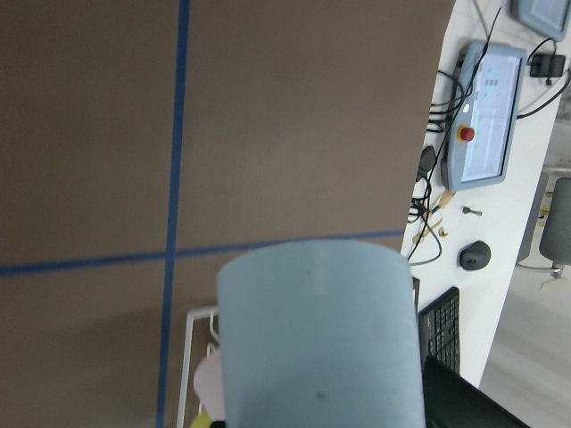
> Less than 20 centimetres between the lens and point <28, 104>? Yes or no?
no
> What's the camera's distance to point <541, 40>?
75.7 centimetres
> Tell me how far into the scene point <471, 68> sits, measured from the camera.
67.3 centimetres
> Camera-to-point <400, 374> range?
12.3 centimetres
